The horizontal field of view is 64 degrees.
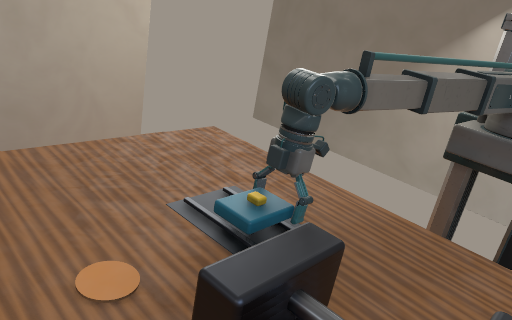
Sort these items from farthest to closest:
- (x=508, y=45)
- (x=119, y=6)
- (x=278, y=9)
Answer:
1. (x=278, y=9)
2. (x=119, y=6)
3. (x=508, y=45)

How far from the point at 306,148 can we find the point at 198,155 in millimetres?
378

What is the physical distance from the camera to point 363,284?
24.97 inches

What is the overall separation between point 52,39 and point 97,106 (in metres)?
0.51

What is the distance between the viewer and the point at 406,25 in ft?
10.57

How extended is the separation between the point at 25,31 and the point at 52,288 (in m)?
2.21

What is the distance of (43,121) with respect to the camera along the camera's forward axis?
252.1 cm

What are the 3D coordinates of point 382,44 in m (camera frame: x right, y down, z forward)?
(1.039, -0.949, 3.375)

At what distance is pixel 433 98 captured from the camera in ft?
2.82

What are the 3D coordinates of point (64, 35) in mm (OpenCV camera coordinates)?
(-1129, -734, 2424)

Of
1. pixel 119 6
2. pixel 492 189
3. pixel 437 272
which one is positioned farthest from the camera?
pixel 492 189

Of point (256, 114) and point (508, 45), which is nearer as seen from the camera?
point (508, 45)

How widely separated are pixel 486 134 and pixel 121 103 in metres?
2.34

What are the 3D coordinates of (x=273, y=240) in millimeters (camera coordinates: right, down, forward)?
(19, 88, 451)

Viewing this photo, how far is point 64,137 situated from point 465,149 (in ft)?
7.71

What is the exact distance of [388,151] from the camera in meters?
3.48

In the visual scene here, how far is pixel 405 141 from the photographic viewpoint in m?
3.37

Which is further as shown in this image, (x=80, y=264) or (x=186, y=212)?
(x=186, y=212)

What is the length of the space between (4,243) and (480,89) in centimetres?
99.1

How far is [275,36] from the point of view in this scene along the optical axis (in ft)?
13.49

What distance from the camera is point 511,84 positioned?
1.01 m

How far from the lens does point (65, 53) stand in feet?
8.09

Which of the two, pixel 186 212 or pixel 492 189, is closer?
pixel 186 212
